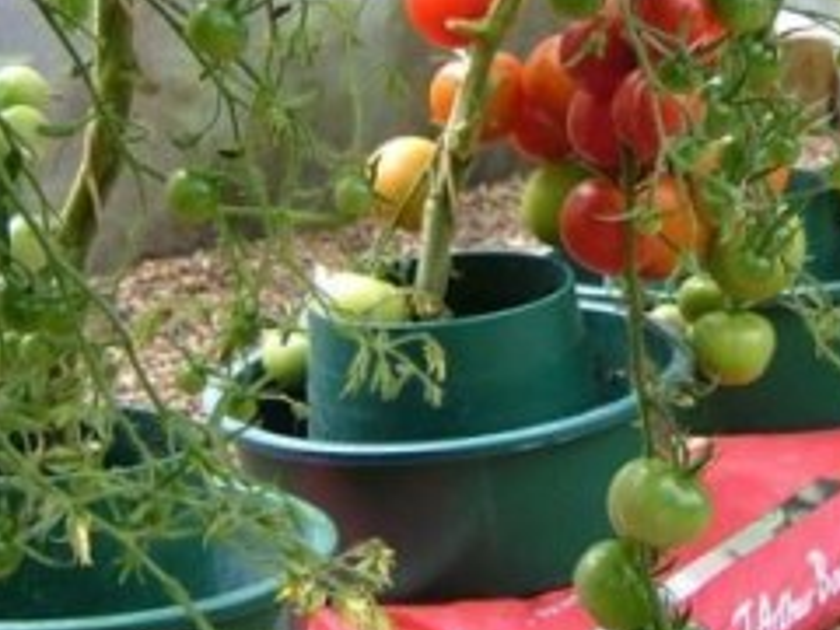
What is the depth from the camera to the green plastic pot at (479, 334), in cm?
147.7
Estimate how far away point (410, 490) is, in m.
1.478
